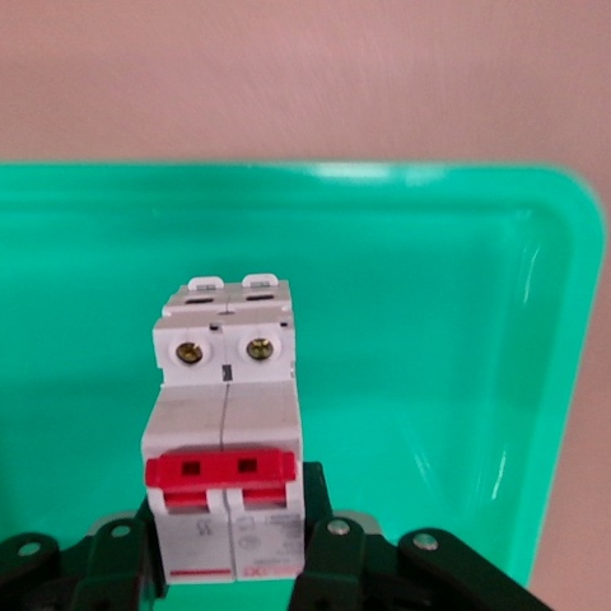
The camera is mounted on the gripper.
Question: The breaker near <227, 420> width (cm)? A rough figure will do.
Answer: 4 centimetres.

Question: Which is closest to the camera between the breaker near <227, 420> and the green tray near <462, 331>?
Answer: The breaker.

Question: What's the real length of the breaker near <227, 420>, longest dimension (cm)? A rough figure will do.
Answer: 9 centimetres.

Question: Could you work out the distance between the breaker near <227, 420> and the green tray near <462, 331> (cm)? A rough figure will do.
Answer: 17 centimetres.

